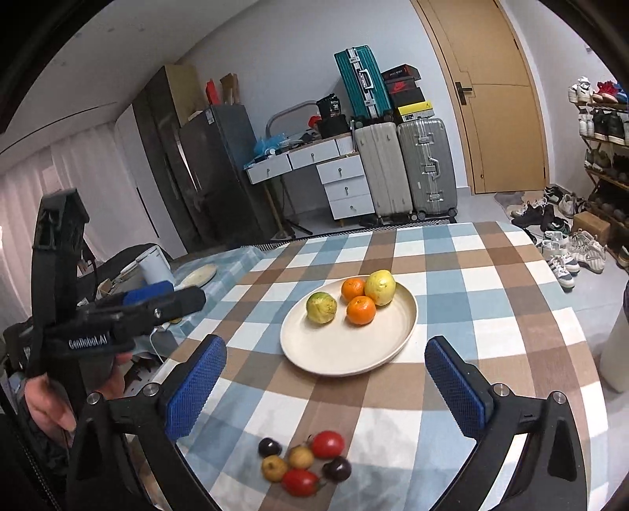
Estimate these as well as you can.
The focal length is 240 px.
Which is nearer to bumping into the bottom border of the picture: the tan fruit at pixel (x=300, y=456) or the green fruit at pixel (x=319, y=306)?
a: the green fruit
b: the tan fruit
b
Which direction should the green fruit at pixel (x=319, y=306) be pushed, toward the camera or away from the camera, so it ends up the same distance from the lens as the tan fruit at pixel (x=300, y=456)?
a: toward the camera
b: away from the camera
a
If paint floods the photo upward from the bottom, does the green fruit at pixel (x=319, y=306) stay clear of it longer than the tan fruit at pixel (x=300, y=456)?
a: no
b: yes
b
